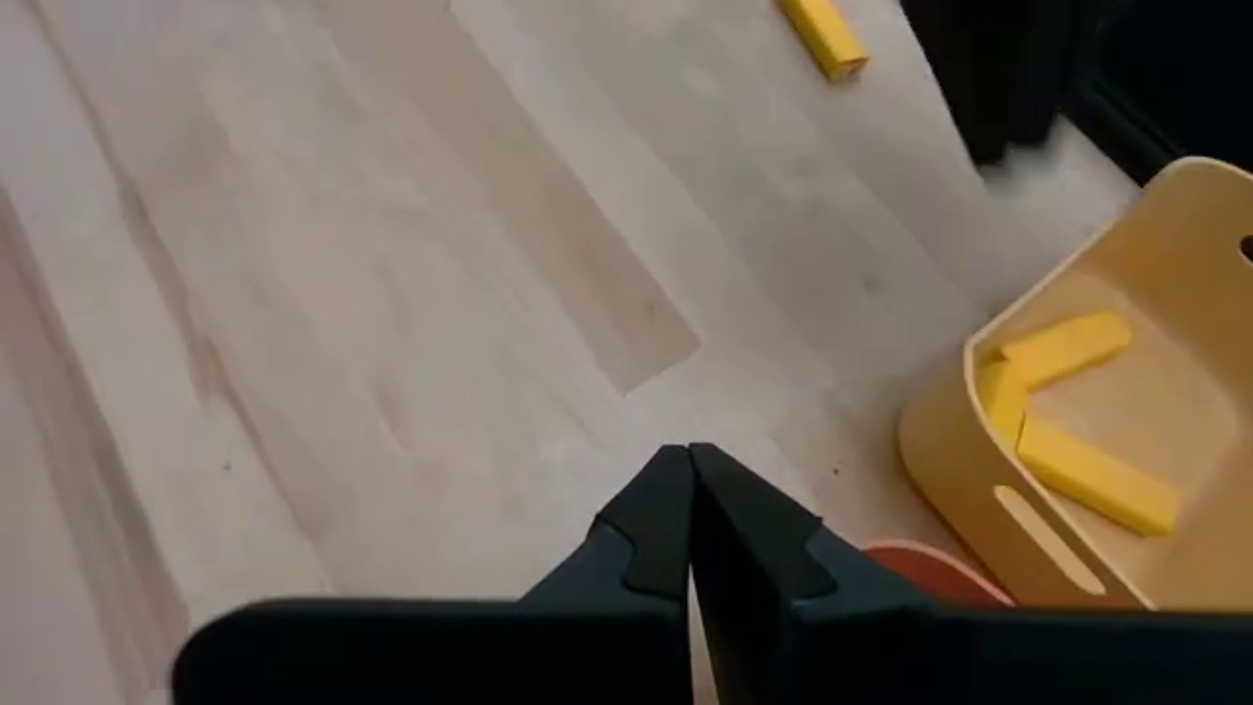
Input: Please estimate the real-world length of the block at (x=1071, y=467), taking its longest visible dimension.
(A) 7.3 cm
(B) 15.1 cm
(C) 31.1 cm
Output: (A)
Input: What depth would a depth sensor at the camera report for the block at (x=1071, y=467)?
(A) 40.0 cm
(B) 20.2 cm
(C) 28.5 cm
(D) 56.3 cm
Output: (C)
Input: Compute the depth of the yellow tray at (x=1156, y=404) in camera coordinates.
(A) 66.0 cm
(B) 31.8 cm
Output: (B)
